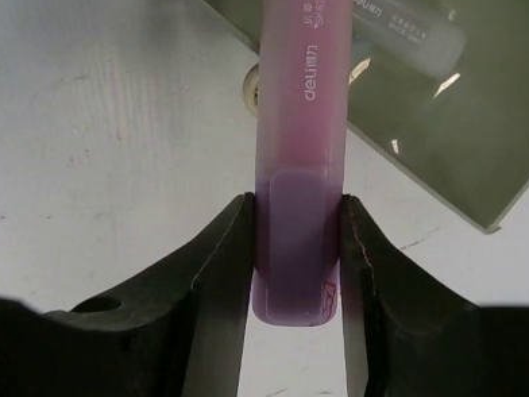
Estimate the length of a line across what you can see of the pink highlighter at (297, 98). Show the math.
Actual size ≈ 2.1 cm
Edges: (261, 97), (346, 100)
Apparent size = √((346 - 261)² + (100 - 97)²) = 85 px
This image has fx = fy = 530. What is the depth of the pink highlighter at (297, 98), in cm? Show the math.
Depth = focal length · actual size / apparent size = 530 · 2.1 / 85 = 13.1 cm
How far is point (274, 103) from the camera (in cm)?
13.2
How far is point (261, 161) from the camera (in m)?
0.136
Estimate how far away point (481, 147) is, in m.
0.234
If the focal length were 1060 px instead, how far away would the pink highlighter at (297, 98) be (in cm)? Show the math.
Depth = focal length · actual size / apparent size = 1060 · 2.1 / 85 = 26.2 cm
